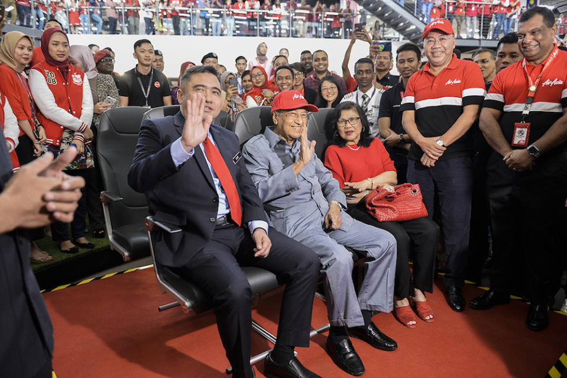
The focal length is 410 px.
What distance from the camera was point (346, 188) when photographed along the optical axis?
279 centimetres

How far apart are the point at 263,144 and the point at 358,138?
775 millimetres

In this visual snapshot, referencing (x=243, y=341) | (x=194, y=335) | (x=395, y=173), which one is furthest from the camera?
(x=395, y=173)

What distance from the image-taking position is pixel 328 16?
476 inches

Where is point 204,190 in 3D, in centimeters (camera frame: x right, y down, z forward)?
(-38, 1, 198)

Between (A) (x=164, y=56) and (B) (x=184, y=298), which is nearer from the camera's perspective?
(B) (x=184, y=298)

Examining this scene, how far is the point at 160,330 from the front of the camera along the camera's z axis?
2502 millimetres

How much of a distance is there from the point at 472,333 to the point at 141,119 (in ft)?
8.39

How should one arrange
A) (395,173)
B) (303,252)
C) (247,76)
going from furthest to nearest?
(247,76), (395,173), (303,252)

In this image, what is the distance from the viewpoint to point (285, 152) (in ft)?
8.30

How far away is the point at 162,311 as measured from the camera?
2740 millimetres

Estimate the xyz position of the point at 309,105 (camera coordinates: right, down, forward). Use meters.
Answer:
(0.17, -0.53, 2.58)

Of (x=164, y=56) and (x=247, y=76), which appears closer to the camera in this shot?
(x=247, y=76)

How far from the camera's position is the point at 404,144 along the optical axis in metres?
3.28

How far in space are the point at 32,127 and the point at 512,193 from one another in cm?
355

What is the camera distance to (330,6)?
490 inches

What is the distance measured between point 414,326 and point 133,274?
2.21 m

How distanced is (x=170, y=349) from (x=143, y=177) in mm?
1065

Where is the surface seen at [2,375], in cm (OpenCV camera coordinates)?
(-61, 40, 87)

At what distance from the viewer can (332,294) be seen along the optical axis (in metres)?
2.16

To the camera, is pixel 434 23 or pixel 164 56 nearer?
pixel 434 23

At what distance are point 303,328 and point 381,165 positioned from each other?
1409 millimetres

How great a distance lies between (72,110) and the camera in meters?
3.40
